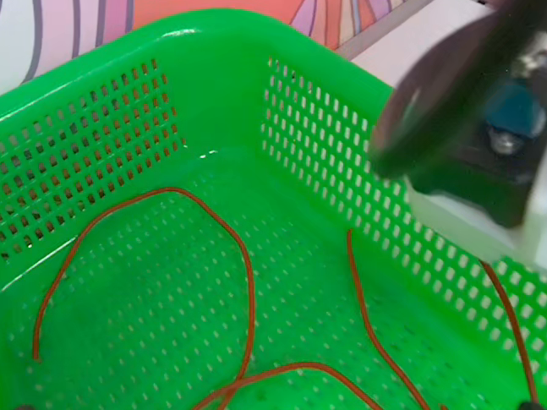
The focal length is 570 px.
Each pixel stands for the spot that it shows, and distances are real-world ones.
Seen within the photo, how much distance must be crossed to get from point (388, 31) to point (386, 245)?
0.270 m

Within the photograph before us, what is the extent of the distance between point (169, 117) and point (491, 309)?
0.225m

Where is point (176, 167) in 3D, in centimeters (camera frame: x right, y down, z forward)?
(-6.8, -2.7, 39.7)

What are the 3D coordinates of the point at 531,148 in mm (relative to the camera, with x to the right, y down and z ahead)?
(59, -13, 130)

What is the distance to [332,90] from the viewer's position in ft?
1.051

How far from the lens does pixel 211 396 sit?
0.309 m

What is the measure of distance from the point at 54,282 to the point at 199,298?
0.292ft

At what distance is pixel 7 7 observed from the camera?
29.9 centimetres

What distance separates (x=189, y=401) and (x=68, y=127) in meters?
0.162

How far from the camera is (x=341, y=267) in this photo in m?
0.350

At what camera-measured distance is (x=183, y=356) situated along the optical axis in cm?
32.4

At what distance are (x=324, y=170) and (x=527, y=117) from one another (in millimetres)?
223

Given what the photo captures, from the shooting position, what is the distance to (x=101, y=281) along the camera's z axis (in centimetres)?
35.3

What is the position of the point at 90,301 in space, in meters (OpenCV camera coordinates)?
(-0.108, 0.050, 0.346)

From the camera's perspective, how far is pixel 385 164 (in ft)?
0.447

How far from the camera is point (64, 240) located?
36.7 cm

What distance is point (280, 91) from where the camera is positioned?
35.7 cm

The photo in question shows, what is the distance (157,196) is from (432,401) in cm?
20.5
